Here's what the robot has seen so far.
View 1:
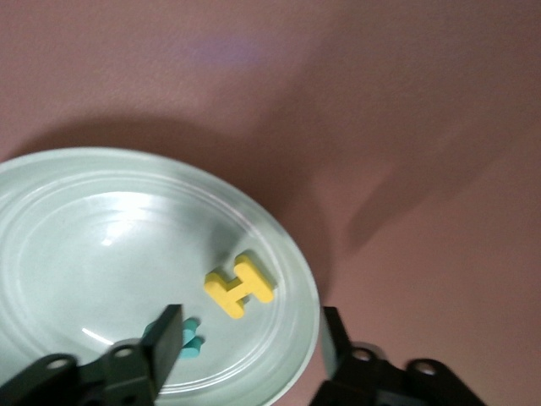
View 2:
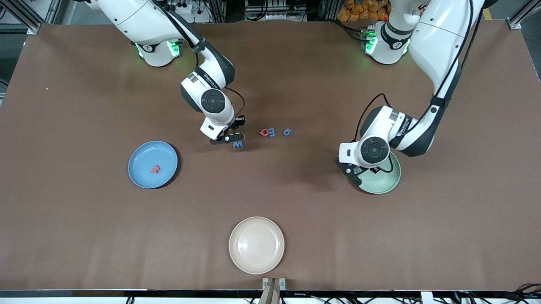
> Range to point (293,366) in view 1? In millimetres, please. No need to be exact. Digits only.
195
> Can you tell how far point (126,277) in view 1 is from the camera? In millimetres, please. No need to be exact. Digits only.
185
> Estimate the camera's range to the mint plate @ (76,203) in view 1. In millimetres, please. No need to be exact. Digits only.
162
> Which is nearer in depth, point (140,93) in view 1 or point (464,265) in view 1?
point (140,93) in view 1
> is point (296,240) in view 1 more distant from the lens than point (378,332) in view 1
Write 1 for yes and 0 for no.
0
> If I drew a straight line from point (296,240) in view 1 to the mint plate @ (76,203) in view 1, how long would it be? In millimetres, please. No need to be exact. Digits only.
115
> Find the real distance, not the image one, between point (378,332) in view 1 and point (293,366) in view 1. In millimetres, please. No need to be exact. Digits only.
65
